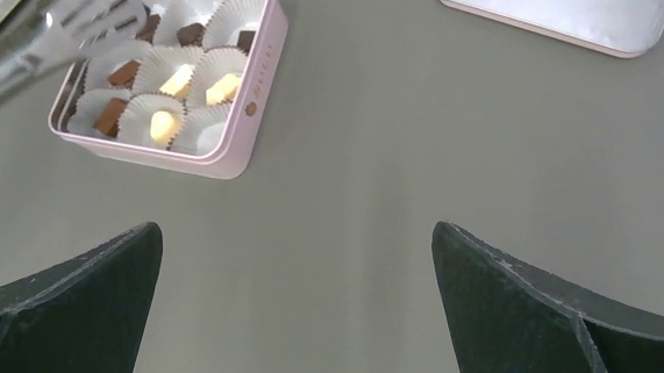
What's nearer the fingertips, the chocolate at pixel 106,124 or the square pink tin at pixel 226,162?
The square pink tin.
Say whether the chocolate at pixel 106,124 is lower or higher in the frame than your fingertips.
Higher.
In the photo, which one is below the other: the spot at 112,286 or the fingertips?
The spot at 112,286.
